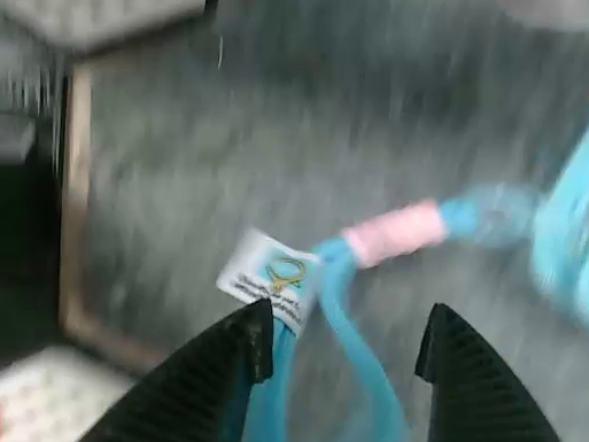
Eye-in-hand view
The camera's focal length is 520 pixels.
What distance is the spot at pixel (x=525, y=441) from the camera at (inches)? No need to be exact. Answer in JSON. -> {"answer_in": 3}
How far back from the lens is the spot at pixel (x=43, y=235) (inches)? No need to be exact. Answer in JSON. -> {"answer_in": 8}
Which is the closer of the two, the spot at pixel (x=147, y=386) or the spot at pixel (x=194, y=273)? Answer in JSON. -> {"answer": "spot at pixel (x=147, y=386)"}
